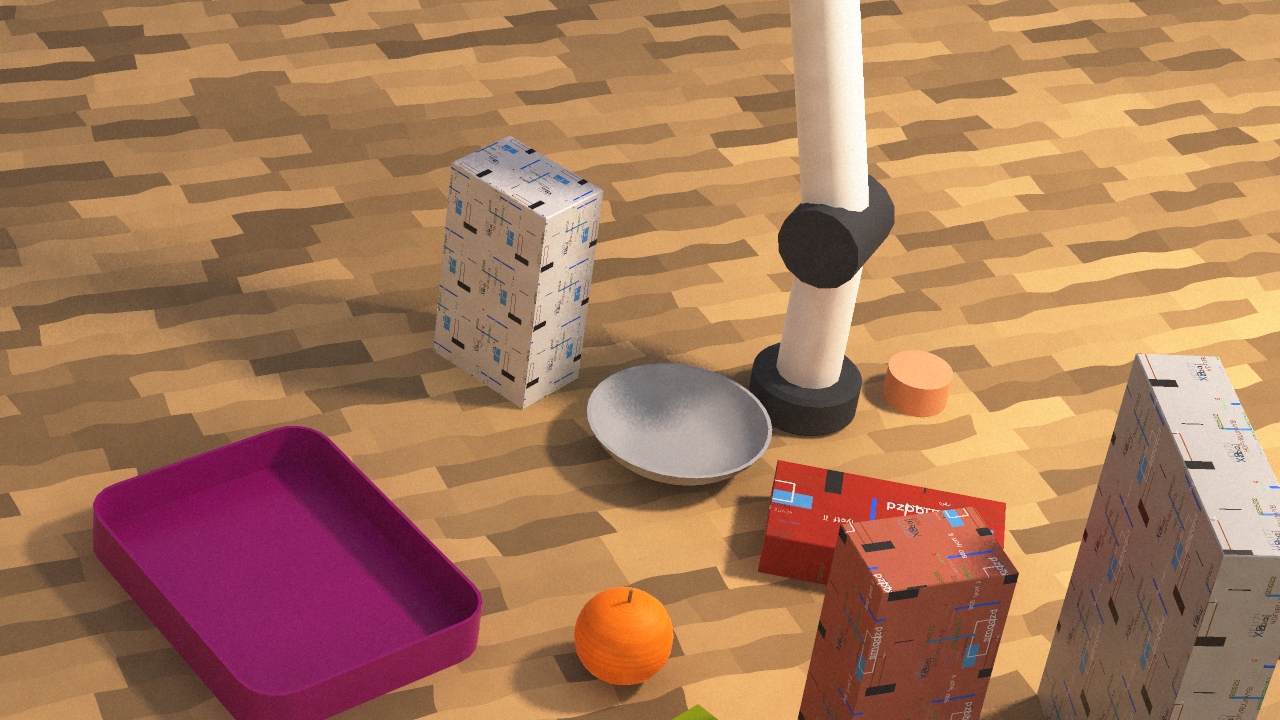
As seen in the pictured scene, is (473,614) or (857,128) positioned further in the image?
(857,128)

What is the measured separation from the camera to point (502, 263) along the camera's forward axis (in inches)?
76.95

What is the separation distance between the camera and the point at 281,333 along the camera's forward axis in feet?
6.71

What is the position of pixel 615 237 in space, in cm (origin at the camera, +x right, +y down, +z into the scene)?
(-2.1, -10.3, 221.4)

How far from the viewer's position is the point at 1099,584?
169.7cm

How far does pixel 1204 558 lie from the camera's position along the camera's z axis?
1520 millimetres

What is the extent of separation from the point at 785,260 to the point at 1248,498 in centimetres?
50.5

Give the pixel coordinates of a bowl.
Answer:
(679,423)

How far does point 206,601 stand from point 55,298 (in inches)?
14.70

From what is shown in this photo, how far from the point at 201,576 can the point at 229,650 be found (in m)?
0.08

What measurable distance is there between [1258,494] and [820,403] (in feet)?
1.69

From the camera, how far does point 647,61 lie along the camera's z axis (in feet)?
8.08

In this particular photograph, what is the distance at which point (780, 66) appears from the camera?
2487 millimetres

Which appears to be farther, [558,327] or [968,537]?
[558,327]

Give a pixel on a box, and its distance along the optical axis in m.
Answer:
(516, 270), 1.947 m

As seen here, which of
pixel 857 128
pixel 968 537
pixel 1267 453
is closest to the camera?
pixel 968 537

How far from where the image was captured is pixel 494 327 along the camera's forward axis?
6.526ft

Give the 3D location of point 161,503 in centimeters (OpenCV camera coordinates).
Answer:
(-33.8, 10.1, 185.7)

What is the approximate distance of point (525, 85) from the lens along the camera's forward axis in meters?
2.40
